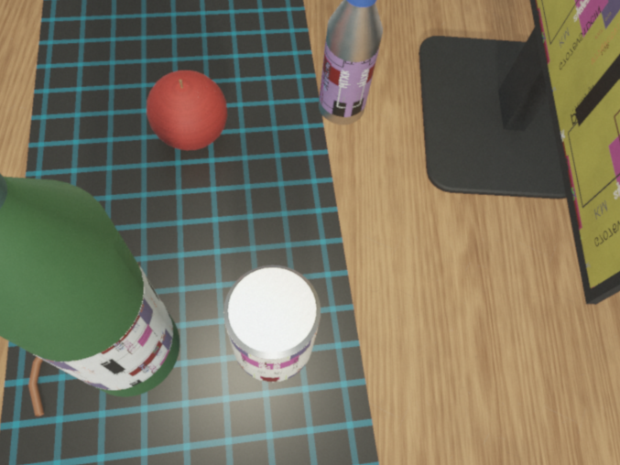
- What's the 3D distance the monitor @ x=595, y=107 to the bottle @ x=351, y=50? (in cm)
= 21.9
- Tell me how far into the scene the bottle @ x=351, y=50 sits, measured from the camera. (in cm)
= 51.8
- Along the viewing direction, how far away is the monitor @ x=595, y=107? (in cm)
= 41.6
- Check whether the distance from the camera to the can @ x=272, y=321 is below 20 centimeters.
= No.
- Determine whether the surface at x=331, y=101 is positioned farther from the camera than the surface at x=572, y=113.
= Yes.
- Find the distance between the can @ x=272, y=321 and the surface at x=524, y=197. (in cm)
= 33.7
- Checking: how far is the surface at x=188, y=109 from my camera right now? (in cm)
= 53.8
